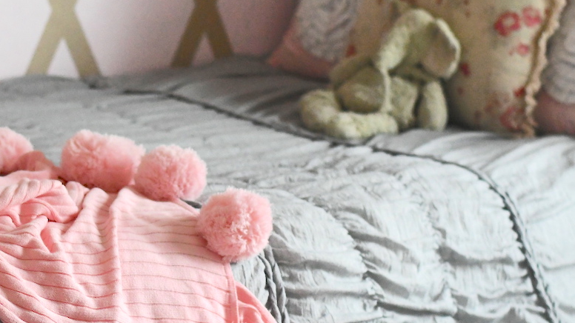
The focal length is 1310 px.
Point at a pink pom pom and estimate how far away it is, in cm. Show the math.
Pixel: (100, 161)
Endpoints: (60, 157), (139, 163)
Apparent size = √((139 - 60)² + (163 - 157)²) = 79 px
Real size ≈ 10.0 cm
Depth = focal length · real size / apparent size = 1310 · 10.0 / 79 = 165.8 cm
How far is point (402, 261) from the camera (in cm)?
172.6
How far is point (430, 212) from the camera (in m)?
1.782
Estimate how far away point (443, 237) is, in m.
1.774
